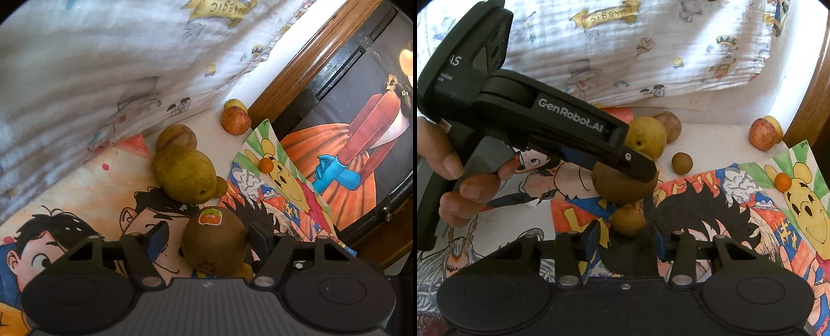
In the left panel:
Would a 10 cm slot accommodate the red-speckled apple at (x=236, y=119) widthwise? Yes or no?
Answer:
yes
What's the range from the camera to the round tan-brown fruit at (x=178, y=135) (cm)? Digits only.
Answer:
21.1
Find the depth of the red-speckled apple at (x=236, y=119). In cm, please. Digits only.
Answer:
38.4
